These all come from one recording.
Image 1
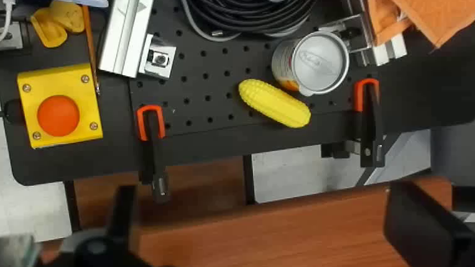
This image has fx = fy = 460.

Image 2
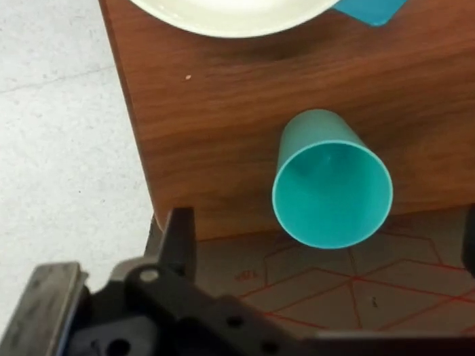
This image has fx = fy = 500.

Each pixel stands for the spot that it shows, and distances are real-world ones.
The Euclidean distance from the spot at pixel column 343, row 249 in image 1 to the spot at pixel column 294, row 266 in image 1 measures 7.0 cm.
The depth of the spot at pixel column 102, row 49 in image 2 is 101.4 cm.
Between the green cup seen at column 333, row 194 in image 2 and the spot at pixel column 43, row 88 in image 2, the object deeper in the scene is the spot at pixel column 43, row 88 in image 2.
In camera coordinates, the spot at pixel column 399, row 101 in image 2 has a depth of 26.2 cm.
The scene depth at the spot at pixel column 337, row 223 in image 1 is 60.4 cm.
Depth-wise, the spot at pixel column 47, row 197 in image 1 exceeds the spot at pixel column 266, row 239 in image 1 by 62.8 cm.
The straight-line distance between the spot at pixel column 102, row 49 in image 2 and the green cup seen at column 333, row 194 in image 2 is 87.3 cm.
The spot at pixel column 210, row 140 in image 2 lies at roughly 27.7 cm from the camera.
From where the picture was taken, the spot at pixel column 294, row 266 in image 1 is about 59.8 cm away.
